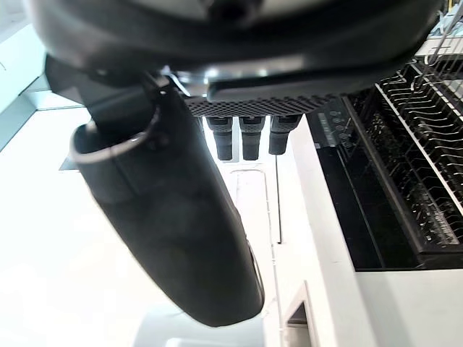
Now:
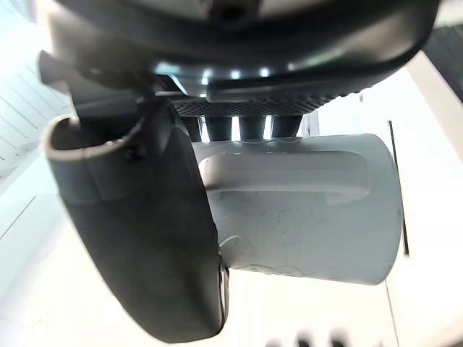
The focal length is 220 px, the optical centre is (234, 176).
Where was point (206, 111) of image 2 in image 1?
on the gripper
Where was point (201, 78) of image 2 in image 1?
on the gripper
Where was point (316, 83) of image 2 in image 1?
on the gripper
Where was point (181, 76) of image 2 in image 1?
on the gripper
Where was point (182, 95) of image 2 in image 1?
on the gripper
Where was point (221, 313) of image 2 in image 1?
on the gripper
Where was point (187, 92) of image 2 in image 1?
on the gripper
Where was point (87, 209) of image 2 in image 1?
on the gripper
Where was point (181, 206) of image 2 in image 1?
on the gripper
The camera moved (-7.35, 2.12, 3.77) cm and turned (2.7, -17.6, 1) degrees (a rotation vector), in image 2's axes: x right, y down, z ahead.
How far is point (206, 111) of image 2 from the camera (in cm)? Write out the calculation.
Same point in image 1: it moves with the camera, so can't triangulate
Depth by eye ≈ 8.5 cm
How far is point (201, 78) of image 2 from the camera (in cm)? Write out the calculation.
Same point in image 1: it moves with the camera, so can't triangulate
Depth by eye ≈ 5.4 cm
